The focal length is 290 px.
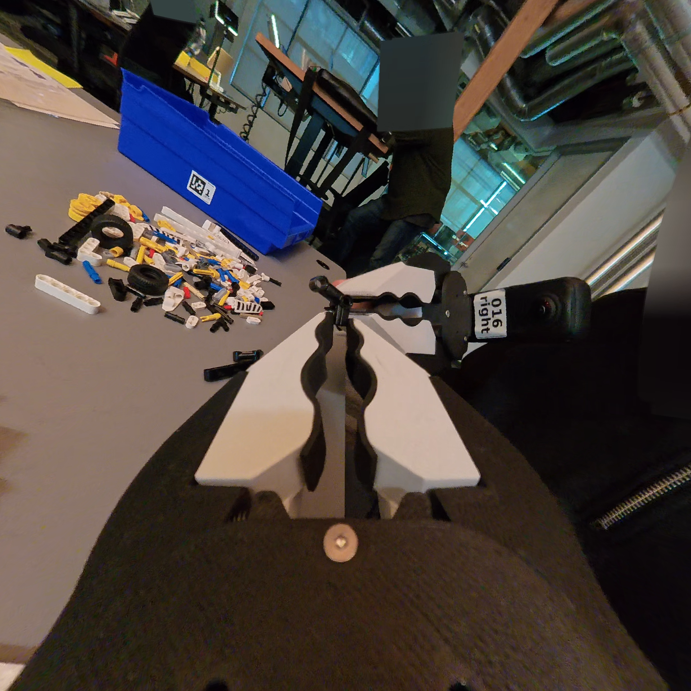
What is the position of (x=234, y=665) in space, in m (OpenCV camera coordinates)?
(-0.015, 0.042, 0.038)

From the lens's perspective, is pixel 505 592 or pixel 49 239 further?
pixel 49 239

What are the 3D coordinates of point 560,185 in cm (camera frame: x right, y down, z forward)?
(225.7, -167.8, 304.8)

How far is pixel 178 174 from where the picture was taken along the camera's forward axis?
44.5 cm

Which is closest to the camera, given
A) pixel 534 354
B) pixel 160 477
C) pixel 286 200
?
pixel 160 477

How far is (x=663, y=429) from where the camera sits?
0.199 metres

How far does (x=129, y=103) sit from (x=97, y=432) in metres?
0.491

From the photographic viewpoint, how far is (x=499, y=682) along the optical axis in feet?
0.121

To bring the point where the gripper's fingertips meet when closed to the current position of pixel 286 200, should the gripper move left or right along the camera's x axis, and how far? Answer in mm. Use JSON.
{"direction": "left", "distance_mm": 88}

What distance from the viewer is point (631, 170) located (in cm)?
241.8

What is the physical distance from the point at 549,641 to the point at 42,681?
70 millimetres

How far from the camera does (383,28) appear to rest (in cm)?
456.6

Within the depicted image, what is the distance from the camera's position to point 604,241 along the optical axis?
2644 mm

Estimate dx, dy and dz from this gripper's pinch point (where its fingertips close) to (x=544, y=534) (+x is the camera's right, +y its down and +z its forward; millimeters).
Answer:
(38, 50, -97)

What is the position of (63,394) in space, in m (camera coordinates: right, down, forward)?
(-0.158, 0.027, 0.162)

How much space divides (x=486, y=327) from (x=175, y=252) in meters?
0.334

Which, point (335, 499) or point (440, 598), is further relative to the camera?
point (335, 499)

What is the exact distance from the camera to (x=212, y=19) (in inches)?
112.05

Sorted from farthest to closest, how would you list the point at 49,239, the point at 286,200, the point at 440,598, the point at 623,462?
the point at 286,200 > the point at 49,239 > the point at 623,462 > the point at 440,598

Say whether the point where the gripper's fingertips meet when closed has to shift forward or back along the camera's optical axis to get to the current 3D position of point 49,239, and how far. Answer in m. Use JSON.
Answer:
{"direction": "forward", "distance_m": 0.085}

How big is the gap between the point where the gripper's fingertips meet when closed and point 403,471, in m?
0.097

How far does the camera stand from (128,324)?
0.733ft

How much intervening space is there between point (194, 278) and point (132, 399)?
6.48 inches

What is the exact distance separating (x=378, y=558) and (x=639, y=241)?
348.5cm

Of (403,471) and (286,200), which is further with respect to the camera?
(286,200)

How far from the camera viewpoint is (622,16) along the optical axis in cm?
176.3

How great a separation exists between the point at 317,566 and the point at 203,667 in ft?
0.059
